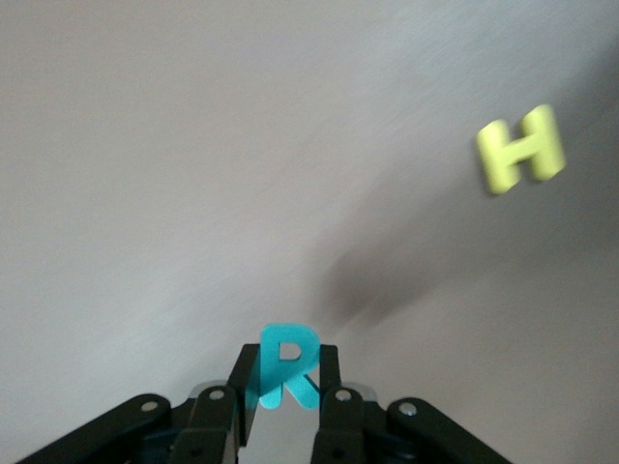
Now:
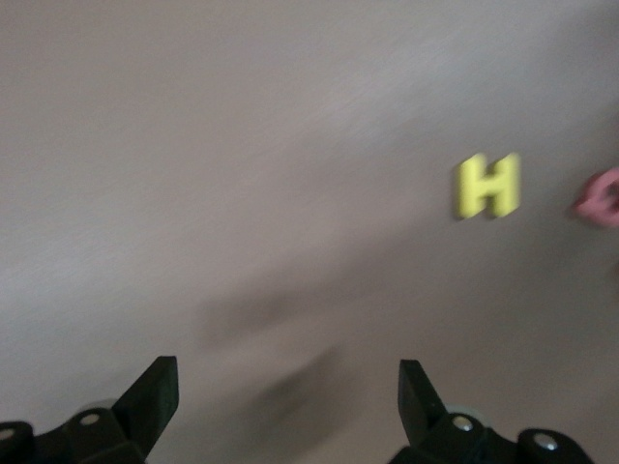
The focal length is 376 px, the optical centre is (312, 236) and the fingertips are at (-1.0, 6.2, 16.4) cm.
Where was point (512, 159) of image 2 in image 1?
[540, 112]
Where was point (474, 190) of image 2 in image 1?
[502, 159]
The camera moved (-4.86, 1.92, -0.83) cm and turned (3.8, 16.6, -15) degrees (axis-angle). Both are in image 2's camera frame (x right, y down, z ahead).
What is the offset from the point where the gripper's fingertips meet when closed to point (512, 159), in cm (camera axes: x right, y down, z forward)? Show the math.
Match in image 1: (540, 112)
Lens distortion: small
Corrected for the turn = (540, 112) rotated by (-3.8, -16.6, 15) degrees = (426, 194)
Disparity in x = 426 − 512 = -86 px
Pixels from centre = 426 − 312 = 114 px
Depth = (focal length × move right − pixels from centre × move ahead) / disparity = (376 × (-4.86) − 114 × (-0.83)) / (-86) = (-1827.36 − (-94.62)) / (-86) = -1732.74 / (-86) = 20.1 cm
Right of the camera = (x − centre x) × depth / focal length = (512 − 312) × 20.1 / 376 = 10.7 cm
Down from the camera = (y − centre y) × depth / focal length = (159 − 236) × 20.1 / 376 = -4.1 cm
From the fingertips = (right, down, depth) − fingertips = (10.7, -4.1, 20.1) − (-1.0, 6.2, 16.4) = (11.7, -10.3, 3.7) cm
Between the fingers? no
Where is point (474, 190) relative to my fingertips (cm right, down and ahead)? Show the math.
Match in image 1: (502, 159)
Lens distortion: small
Corrected for the turn = (502, 159) rotated by (-3.8, -16.6, 15) degrees = (388, 224)
Disparity in x = 388 − 474 = -86 px
Pixels from centre = 388 − 312 = 76 px
Depth = (focal length × move right − pixels from centre × move ahead) / disparity = (376 × (-4.86) − 76 × (-0.83)) / (-86) = (-1827.36 − (-63.08)) / (-86) = -1764.28 / (-86) = 20.5 cm
Right of the camera = (x − centre x) × depth / focal length = (474 − 312) × 20.5 / 376 = 8.8 cm
Down from the camera = (y − centre y) × depth / focal length = (190 − 236) × 20.5 / 376 = -2.5 cm
From the fingertips = (right, down, depth) − fingertips = (8.8, -2.5, 20.5) − (-1.0, 6.2, 16.4) = (9.8, -8.7, 4.1) cm
Between the fingers? no
